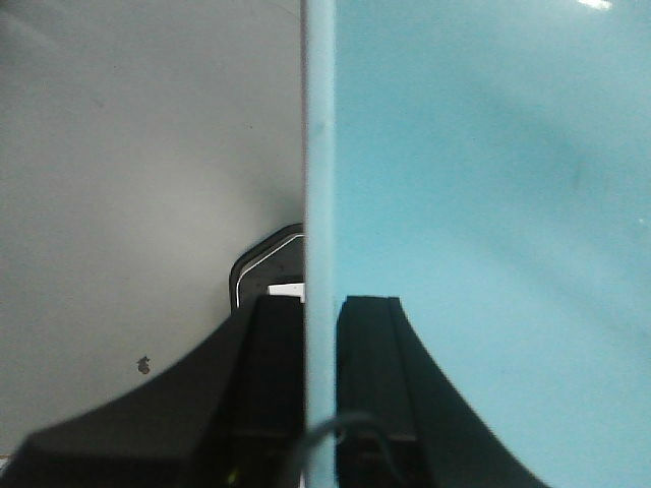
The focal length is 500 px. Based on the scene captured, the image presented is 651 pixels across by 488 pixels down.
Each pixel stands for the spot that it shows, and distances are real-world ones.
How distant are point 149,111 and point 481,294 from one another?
0.92m

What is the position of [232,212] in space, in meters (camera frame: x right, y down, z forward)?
(-0.164, -0.017, 1.002)

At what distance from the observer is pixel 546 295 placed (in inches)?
7.23

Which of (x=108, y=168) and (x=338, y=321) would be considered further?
(x=108, y=168)

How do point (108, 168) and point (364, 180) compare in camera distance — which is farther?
point (108, 168)

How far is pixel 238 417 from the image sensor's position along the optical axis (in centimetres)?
7.8

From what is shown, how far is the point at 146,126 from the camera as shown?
0.98 m

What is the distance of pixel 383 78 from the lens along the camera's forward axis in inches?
6.78

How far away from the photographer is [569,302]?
0.603 ft

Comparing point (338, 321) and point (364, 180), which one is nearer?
point (338, 321)

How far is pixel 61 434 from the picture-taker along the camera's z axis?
0.197ft

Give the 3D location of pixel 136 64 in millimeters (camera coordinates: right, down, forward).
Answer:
(-345, -305, 981)

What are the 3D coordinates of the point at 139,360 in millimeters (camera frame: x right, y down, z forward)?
(-346, 277, 1001)

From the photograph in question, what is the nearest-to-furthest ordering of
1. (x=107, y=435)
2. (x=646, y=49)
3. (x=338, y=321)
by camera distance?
1. (x=107, y=435)
2. (x=338, y=321)
3. (x=646, y=49)

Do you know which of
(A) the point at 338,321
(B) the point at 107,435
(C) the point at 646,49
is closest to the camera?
(B) the point at 107,435

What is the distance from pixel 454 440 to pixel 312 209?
0.173 ft

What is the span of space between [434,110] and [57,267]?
99.5 cm

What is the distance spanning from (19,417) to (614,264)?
1.14 meters

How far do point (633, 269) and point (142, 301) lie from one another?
37.44 inches

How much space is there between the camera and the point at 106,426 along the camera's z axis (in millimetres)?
64

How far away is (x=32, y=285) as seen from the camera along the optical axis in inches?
39.25

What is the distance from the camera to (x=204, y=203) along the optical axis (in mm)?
998

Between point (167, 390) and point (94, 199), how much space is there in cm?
100.2
